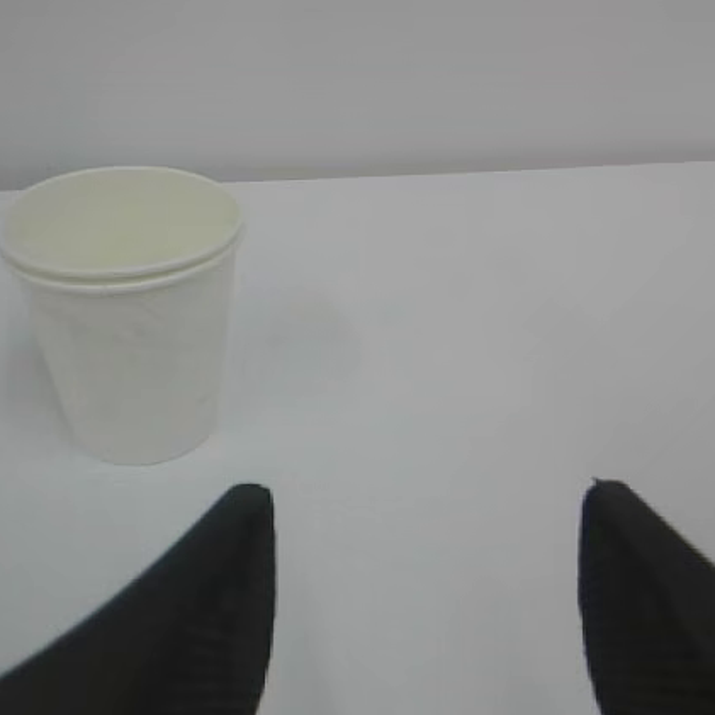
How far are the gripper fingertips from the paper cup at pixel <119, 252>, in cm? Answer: It's 21.1 cm.
